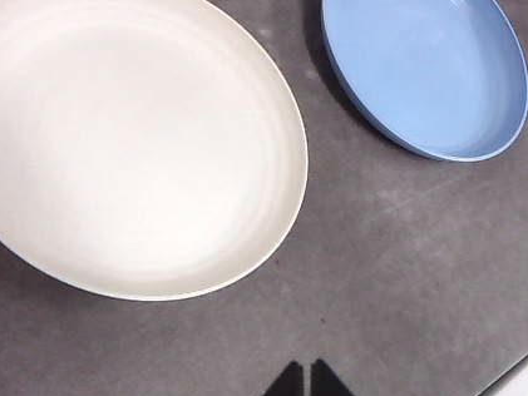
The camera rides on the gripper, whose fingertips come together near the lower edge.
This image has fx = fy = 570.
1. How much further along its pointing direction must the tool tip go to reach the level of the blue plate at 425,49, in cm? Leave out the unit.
40.1
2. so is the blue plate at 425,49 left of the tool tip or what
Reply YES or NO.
NO.
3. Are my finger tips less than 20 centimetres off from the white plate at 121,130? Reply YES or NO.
NO.
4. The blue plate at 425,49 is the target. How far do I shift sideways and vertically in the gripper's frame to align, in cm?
9.8 right, then 5.4 up
